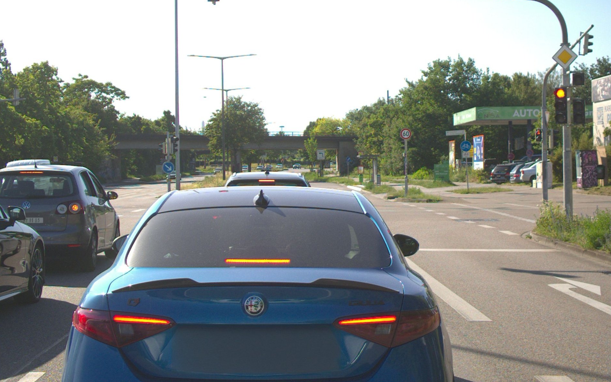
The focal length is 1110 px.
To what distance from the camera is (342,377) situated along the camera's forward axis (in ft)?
15.2

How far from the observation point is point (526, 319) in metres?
11.6

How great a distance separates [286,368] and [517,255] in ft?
52.2

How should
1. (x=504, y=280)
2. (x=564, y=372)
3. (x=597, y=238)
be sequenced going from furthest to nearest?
(x=597, y=238) → (x=504, y=280) → (x=564, y=372)

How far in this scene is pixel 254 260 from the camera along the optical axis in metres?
4.74

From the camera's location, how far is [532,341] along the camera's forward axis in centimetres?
1002

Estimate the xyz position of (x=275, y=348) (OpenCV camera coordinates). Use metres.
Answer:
(-0.13, 0.65, 4.60)

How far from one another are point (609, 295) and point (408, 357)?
9.95 metres

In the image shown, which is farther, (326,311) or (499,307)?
(499,307)

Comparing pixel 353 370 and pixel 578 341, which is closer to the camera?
pixel 353 370

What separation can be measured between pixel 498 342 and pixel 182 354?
575 cm

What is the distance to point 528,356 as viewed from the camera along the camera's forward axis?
924 cm

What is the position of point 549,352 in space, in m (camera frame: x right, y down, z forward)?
(2.10, 1.38, 9.50)

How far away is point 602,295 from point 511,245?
8.53 meters

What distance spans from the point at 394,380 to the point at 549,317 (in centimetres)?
742

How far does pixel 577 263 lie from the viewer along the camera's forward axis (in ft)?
61.0

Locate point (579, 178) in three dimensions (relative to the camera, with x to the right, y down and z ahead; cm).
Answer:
(1549, -69, 6248)

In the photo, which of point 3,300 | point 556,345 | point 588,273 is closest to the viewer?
point 556,345

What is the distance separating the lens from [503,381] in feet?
26.6

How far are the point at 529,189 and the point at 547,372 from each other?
173 feet

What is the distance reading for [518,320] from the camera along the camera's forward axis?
11.5 metres

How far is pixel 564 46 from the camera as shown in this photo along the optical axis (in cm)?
2455

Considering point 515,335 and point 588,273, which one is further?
point 588,273
